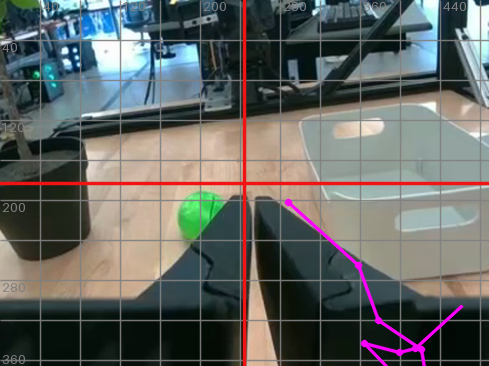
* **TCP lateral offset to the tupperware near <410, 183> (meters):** right by 0.20
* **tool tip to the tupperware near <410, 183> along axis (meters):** 0.31
